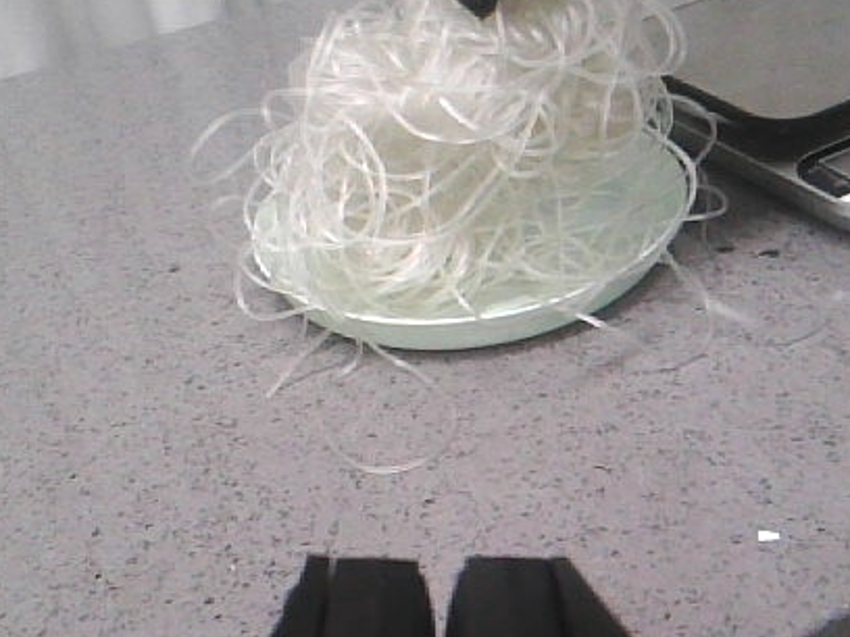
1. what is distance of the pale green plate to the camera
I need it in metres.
0.365 m
